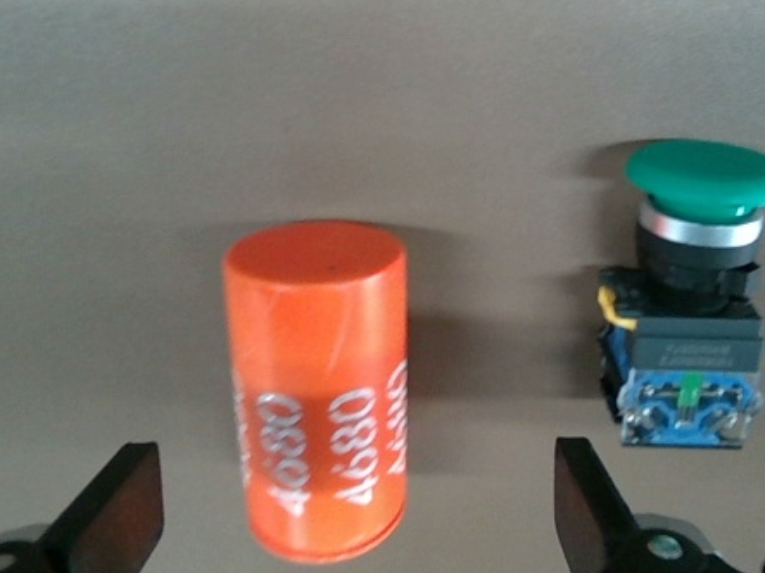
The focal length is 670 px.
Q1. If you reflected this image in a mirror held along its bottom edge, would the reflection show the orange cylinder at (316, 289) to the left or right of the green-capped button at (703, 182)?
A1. left

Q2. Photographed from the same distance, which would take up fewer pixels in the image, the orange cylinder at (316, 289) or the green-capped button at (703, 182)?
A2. the green-capped button

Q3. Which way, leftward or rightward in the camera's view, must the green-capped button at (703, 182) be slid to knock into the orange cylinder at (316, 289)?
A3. leftward

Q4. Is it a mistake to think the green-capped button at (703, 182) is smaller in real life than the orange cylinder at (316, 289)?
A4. no

